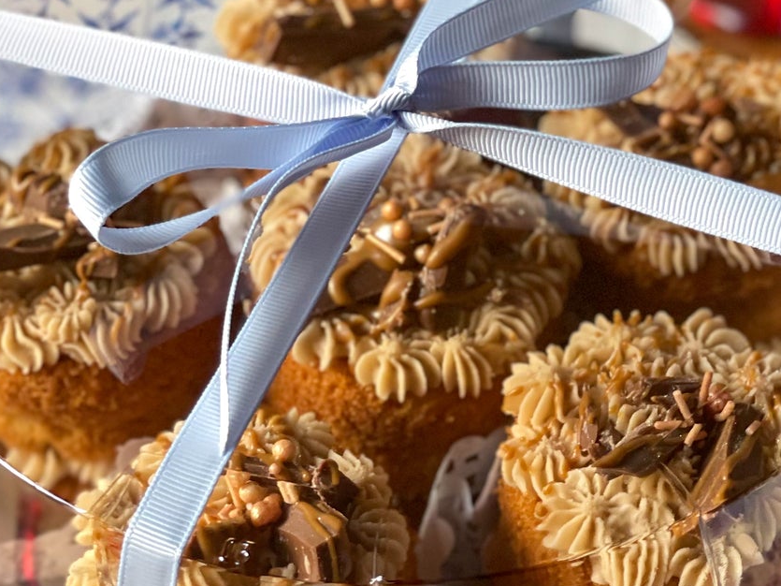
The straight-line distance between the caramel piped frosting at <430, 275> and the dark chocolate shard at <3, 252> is 8.6 cm.
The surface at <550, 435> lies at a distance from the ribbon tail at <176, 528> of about 7.6 cm.
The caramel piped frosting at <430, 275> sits 52.8 cm from the camera.
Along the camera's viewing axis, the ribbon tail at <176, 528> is 48.3 cm out.
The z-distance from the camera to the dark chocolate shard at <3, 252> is 53.7 cm.
